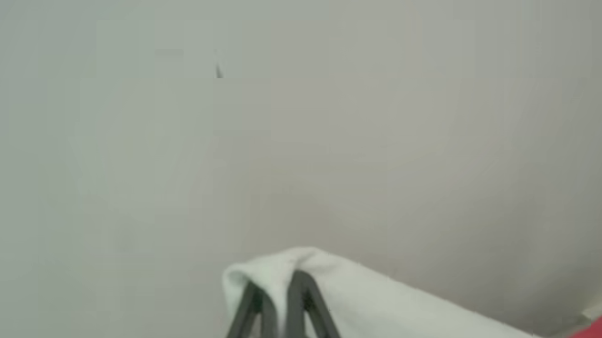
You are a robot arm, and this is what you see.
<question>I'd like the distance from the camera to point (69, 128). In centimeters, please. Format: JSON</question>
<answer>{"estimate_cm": 25.3}</answer>
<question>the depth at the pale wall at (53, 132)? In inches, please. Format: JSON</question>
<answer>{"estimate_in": 9.9}</answer>
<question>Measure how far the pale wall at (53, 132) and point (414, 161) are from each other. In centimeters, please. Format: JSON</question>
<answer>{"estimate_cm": 24.5}</answer>
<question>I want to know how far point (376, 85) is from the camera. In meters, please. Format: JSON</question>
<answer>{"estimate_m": 0.311}</answer>
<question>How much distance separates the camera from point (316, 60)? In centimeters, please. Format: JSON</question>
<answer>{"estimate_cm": 29.1}</answer>
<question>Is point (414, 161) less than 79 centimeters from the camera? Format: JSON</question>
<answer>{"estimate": true}</answer>
